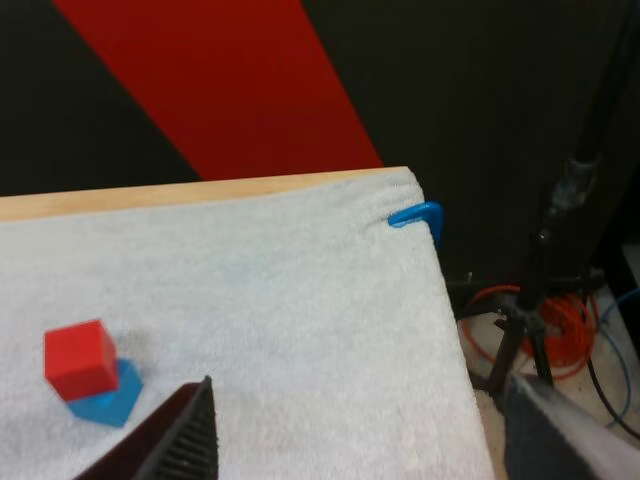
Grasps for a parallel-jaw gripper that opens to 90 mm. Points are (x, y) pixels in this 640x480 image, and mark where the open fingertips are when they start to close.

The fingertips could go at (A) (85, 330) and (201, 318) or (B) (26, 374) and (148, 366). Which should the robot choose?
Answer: B

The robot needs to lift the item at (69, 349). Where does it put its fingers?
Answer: [[41, 398], [131, 342]]

